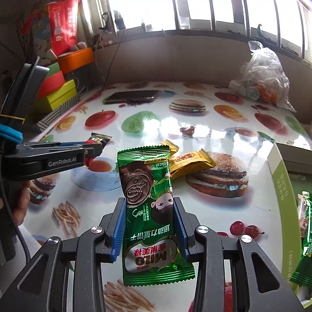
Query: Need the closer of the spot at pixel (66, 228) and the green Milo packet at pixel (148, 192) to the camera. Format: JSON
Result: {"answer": "green Milo packet at pixel (148, 192)"}
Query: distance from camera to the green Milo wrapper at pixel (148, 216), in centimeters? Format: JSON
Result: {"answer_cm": 10.7}
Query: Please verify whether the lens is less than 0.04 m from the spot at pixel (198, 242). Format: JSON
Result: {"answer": false}
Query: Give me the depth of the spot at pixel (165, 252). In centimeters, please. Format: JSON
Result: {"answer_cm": 9.1}
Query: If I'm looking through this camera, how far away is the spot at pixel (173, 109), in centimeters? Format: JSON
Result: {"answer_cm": 34.3}
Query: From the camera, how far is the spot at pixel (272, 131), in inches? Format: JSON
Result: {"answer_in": 10.1}
